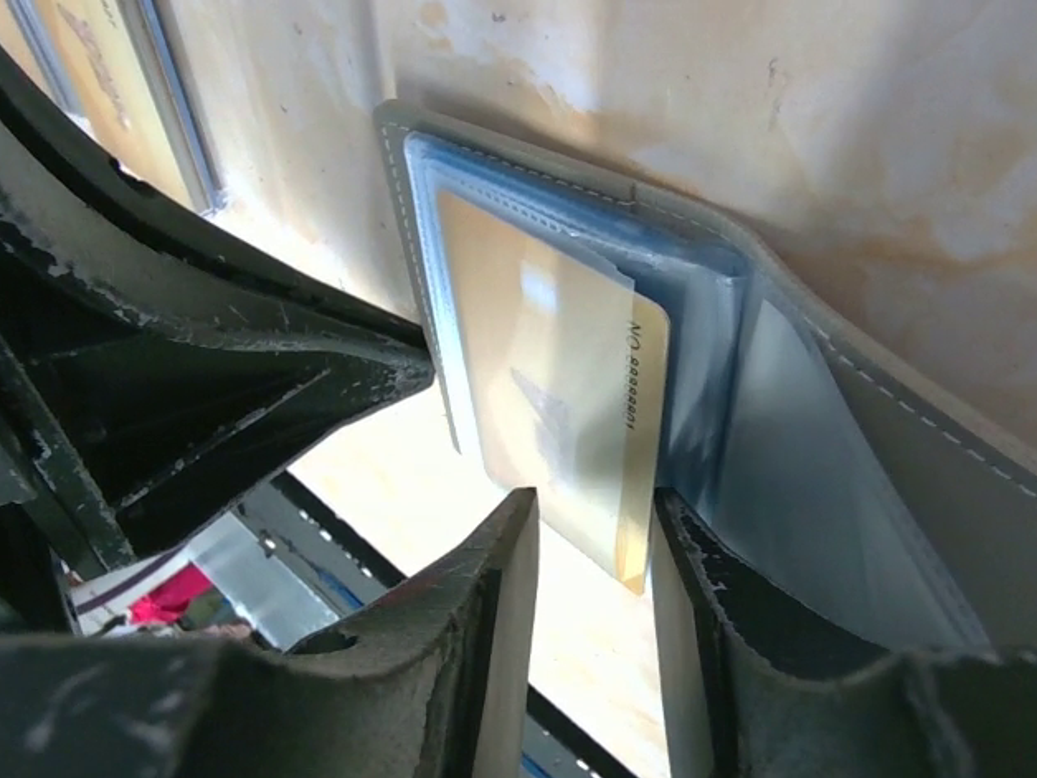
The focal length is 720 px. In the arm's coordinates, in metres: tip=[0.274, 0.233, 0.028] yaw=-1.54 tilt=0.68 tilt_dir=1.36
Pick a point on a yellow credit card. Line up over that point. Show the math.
Yellow credit card: pixel (557, 389)
Where the gripper would land: (596, 498)
Gap right in the image ≈ -0.010 m
Gap up in the image ≈ 0.024 m
Image right, in the arm's axes = (cos(yaw), sin(yaw)) = (cos(-1.54), sin(-1.54)) = (0.031, -1.000)
Image up, in the arm's axes = (-sin(yaw), cos(yaw)) = (1.000, 0.031)
Move = gap right · image right + gap up · image up = -0.010 · (0.031, -1.000) + 0.024 · (1.000, 0.031) = (0.024, 0.011) m
Goal = tip + move = (0.274, 0.233) + (0.024, 0.011) = (0.298, 0.244) m
Distance to move = √(0.024² + 0.011²) = 0.026 m
Lined up already (within 0.02 m)? 0.026 ≥ 0.02, so no
